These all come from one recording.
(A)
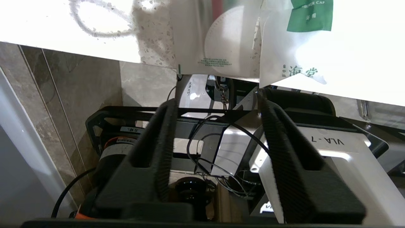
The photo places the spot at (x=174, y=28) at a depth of 0.166 m.
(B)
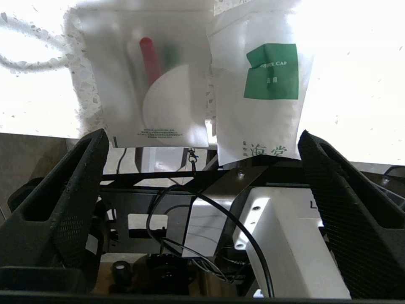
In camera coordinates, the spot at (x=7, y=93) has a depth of 0.154 m.
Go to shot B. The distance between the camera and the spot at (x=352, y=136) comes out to 0.213 m.
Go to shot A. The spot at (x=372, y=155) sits 0.335 m from the camera.
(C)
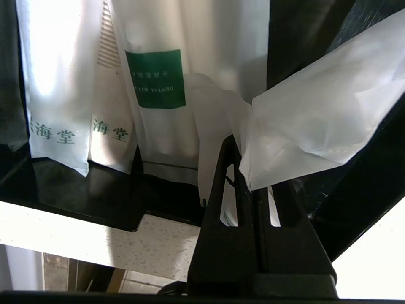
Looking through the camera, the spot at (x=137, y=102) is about 0.149 m away.
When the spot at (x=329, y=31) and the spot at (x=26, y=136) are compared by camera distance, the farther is the spot at (x=26, y=136).
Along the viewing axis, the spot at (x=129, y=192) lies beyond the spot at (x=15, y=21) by 0.039 m.
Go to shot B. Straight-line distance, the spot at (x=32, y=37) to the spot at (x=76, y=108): 0.046 m.
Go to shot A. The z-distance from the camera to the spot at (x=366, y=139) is 0.367 m.
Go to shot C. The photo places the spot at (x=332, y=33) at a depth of 0.125 m.
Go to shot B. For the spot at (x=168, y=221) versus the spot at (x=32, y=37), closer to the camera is the spot at (x=32, y=37).
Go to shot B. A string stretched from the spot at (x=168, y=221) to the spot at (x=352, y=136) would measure 0.231 m.
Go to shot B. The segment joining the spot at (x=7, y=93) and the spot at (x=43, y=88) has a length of 0.021 m.
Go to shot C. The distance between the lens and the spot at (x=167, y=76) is 0.140 m.
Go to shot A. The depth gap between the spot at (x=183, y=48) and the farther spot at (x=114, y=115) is 0.135 m.
